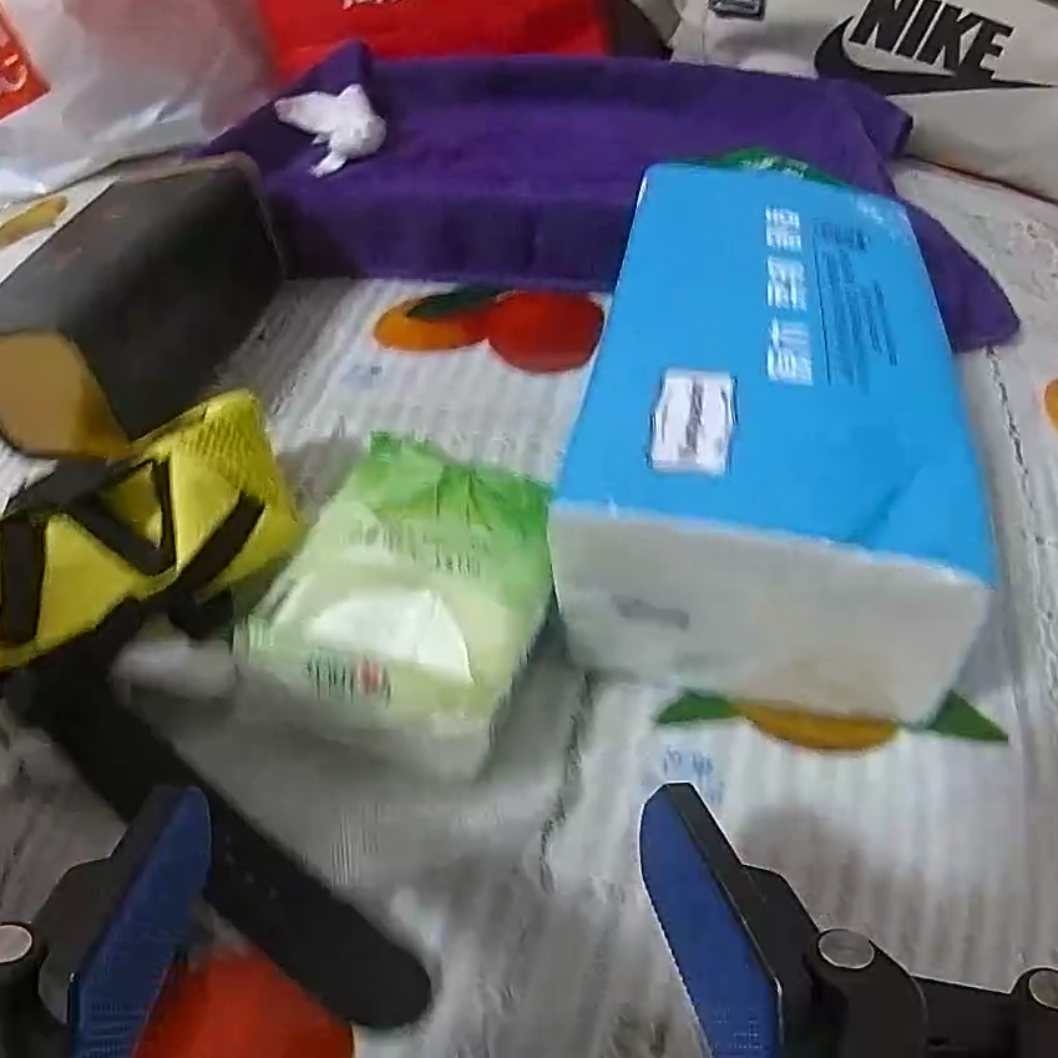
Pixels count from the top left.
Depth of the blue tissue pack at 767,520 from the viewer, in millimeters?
About 125 mm
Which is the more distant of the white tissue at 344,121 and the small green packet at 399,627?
The white tissue
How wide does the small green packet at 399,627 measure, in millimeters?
About 55 mm
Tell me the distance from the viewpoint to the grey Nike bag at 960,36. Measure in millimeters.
About 251 mm
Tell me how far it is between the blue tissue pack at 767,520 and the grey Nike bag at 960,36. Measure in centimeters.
About 38.4 cm
